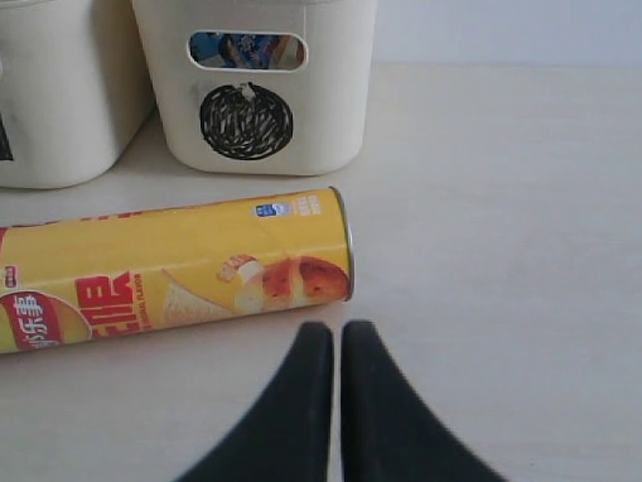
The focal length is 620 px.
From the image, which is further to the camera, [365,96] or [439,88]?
[439,88]

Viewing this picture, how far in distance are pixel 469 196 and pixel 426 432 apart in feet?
1.302

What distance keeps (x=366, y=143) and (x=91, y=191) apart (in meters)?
0.220

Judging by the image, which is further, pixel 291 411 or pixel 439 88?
pixel 439 88

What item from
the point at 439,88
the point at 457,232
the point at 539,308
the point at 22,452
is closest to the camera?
the point at 22,452

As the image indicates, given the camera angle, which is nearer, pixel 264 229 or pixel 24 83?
pixel 264 229

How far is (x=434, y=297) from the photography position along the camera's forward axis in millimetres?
379

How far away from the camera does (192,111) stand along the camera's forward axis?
445 millimetres

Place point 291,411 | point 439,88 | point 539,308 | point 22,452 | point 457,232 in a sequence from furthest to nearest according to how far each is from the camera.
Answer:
1. point 439,88
2. point 457,232
3. point 539,308
4. point 22,452
5. point 291,411

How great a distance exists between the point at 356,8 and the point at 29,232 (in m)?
0.235

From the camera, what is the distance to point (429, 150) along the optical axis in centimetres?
51.1

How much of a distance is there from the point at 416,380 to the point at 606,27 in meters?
0.462

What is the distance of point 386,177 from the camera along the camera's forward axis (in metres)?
0.481

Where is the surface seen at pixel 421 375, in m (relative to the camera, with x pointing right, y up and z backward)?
(0.054, -0.071, -0.335)

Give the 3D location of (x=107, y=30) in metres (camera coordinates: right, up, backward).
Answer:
(-0.151, 0.149, -0.441)

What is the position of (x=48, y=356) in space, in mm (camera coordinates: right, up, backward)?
(-147, -62, -350)

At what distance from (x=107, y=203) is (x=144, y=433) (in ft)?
0.655

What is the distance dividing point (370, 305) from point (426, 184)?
0.454 ft

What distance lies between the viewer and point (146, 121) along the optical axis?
1.805ft

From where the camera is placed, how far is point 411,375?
0.335 m

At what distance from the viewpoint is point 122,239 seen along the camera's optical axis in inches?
12.88

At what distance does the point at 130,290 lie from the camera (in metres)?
0.322

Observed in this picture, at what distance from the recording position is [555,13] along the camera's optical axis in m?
0.601
